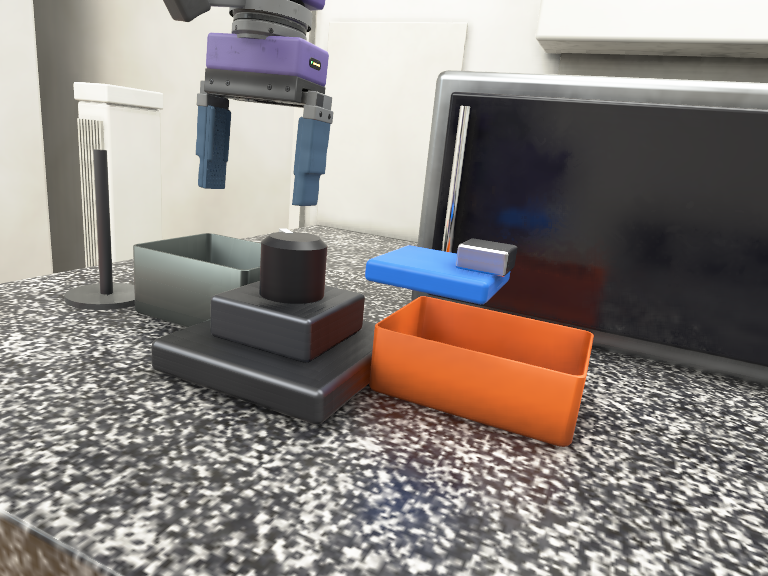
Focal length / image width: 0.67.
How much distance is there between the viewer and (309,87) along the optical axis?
1.456 feet

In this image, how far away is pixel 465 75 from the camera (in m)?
0.709

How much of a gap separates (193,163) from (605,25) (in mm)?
1365

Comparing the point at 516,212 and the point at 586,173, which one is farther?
the point at 516,212

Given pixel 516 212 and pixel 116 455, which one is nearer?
pixel 116 455

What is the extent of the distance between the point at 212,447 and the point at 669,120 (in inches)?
23.75

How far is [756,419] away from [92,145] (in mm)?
1339

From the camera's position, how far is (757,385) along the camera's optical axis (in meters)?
0.647

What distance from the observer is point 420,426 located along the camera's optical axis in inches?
18.66

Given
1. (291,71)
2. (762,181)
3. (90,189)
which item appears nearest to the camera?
(291,71)

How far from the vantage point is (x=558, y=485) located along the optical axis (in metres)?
0.408

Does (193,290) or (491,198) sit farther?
(491,198)

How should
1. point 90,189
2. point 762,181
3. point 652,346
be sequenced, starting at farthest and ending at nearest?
point 90,189
point 652,346
point 762,181

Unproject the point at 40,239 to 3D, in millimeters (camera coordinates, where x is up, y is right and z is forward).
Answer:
(166, -1175, 1786)

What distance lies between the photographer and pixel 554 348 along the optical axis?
580mm

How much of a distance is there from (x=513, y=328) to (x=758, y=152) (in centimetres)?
33.5

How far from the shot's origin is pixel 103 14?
6.054 feet

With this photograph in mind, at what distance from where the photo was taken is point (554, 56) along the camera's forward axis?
3.793 feet

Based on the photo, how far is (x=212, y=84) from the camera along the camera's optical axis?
457 mm

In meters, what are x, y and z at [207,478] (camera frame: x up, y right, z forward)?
(-0.137, -0.127, 0.375)

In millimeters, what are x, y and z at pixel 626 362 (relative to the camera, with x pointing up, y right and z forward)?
(-97, 316, 680)

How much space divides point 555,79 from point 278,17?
0.389 meters

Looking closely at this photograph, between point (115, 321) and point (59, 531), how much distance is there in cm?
37.2
